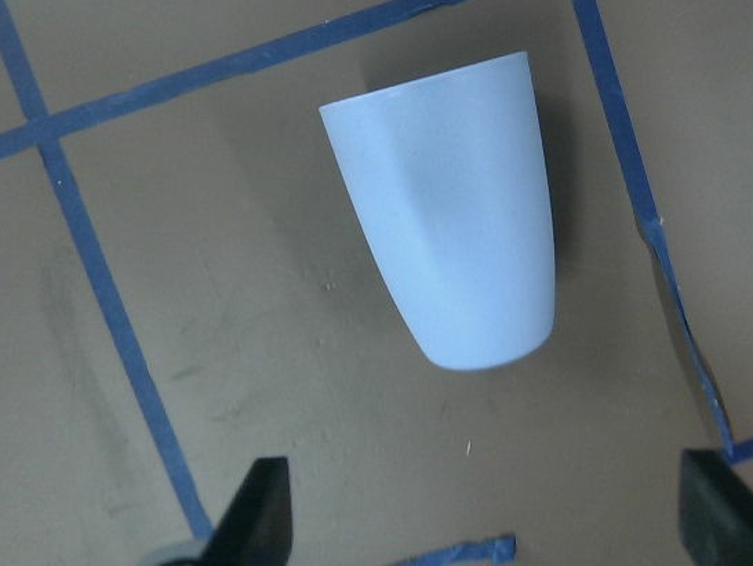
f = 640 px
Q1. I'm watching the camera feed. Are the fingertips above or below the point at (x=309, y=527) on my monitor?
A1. In the image, the fingertips are above the point at (x=309, y=527).

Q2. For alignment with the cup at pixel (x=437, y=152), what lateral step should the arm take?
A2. Something like 1.1 cm to the left.

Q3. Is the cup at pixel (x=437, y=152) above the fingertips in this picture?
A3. Yes.

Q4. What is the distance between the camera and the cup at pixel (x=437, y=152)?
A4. The depth is 21.6 cm.

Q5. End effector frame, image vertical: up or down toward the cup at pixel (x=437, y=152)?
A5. Should be up.

